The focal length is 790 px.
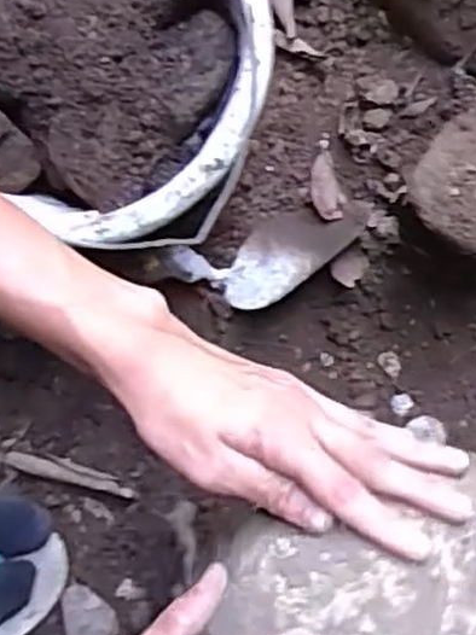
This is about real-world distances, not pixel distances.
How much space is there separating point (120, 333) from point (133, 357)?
0.55 inches

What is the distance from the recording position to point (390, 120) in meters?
0.57

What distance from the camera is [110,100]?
50.9 cm

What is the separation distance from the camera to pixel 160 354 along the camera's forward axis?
41.9cm

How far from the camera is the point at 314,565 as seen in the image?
1.282ft

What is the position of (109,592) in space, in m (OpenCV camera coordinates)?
(-0.088, 0.189, 0.640)

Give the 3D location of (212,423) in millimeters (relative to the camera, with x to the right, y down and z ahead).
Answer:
(-11, 48, 406)

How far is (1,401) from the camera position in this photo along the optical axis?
25.16 inches

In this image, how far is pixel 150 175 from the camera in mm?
531

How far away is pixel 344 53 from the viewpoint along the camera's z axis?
61.9 centimetres

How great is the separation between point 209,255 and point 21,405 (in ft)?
0.58

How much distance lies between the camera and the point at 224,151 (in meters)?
0.48

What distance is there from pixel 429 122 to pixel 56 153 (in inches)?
10.39

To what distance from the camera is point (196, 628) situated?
1.357 ft

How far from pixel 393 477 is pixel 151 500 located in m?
0.27

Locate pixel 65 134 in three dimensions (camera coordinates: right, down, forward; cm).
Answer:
(-11.0, -11.9, 50.9)
